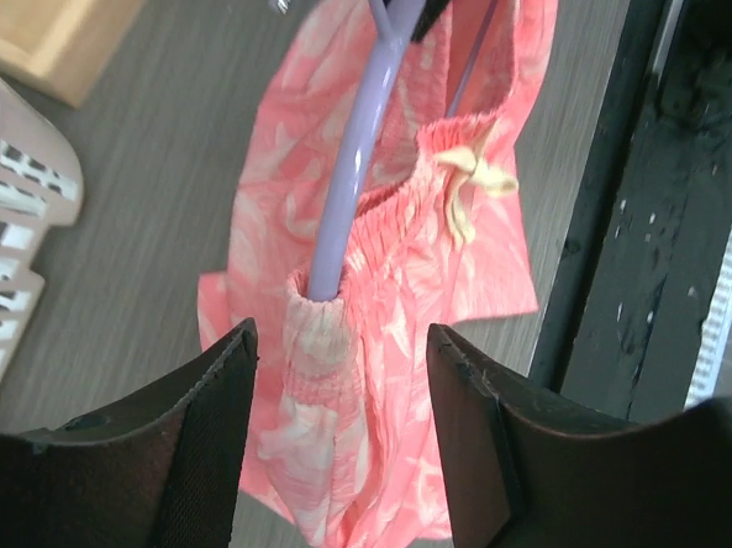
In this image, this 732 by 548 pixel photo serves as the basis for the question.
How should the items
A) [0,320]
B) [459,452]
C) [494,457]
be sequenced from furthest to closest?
[0,320] → [459,452] → [494,457]

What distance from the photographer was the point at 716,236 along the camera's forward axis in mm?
426

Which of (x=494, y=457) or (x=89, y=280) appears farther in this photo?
(x=89, y=280)

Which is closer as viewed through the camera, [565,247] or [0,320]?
[0,320]

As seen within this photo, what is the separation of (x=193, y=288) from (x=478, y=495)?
1.106ft

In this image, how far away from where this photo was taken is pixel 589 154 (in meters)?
0.434

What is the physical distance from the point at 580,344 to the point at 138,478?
0.408m

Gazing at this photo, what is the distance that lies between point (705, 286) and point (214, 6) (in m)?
0.491

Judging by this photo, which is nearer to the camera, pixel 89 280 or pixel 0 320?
pixel 0 320

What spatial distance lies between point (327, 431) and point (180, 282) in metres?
0.245

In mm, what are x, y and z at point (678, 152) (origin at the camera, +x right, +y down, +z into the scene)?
(279, -109, 433)

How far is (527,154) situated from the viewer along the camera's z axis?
42.4 centimetres

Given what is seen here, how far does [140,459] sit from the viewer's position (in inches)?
2.49

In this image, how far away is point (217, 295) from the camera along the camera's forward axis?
0.377 m

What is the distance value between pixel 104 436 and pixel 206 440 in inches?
1.18

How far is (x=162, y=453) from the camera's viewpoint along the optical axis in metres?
0.071

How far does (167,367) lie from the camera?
1.248 ft

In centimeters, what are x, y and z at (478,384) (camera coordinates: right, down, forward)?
(2.2, 2.2, 9.6)

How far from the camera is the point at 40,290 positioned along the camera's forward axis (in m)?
0.361

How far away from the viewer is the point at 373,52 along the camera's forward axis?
0.162 meters

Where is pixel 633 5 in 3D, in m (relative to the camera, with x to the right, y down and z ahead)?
(0.251, -0.251, 0.452)

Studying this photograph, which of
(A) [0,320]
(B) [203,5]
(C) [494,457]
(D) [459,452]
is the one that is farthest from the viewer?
(B) [203,5]

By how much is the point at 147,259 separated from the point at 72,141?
4.67 inches
